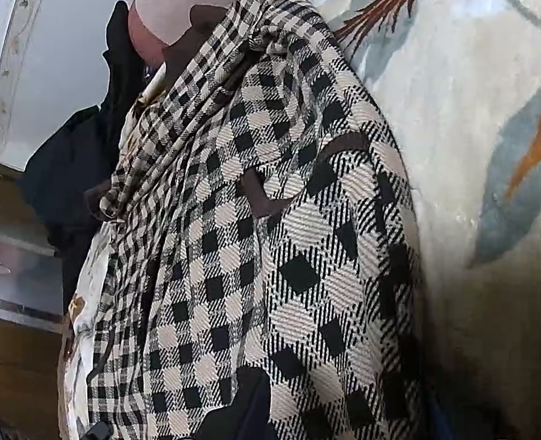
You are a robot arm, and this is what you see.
Question: How far does the camera sit from the point at (435, 116) in centimeters? Format: JSON
Answer: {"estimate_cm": 14.0}

Question: How far does the camera sit from the point at (326, 51) in centimeters? Format: JSON
Answer: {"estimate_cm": 22.1}

Question: How far does the camera sit from the point at (136, 41) in centimeters? Format: JSON
Answer: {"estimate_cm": 75.0}

Question: How far does the camera sit from the point at (164, 150) in centimeters? Format: JSON
Answer: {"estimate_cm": 45.1}

Question: How far does the camera sit from the point at (138, 108) in centimeters? Format: JSON
Answer: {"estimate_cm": 72.5}

